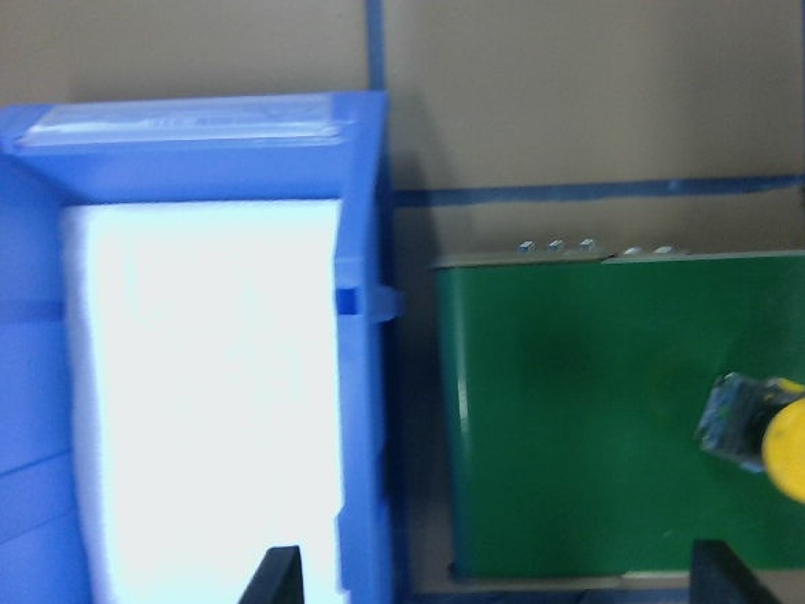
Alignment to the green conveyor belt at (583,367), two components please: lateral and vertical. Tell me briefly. Move 5.2 cm right and 2.5 cm up.
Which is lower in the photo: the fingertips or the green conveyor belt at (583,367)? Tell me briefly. The fingertips are lower in the photo.
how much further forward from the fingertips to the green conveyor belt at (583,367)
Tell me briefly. The green conveyor belt at (583,367): 14.1 cm.
